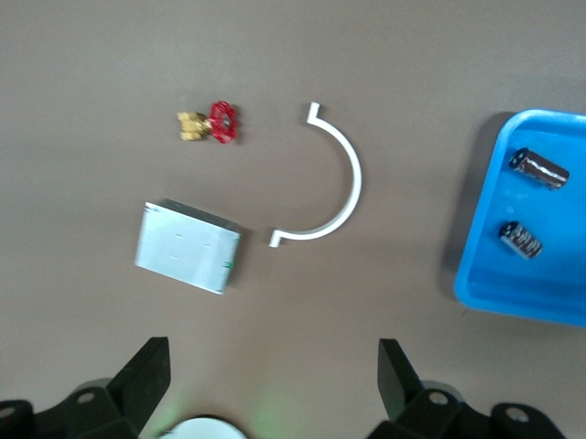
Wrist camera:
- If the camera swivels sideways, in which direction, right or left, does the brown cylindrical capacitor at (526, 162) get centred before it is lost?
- Right.
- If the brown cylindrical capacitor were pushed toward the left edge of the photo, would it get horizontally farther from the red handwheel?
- No.
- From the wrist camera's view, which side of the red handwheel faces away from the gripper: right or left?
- Left.
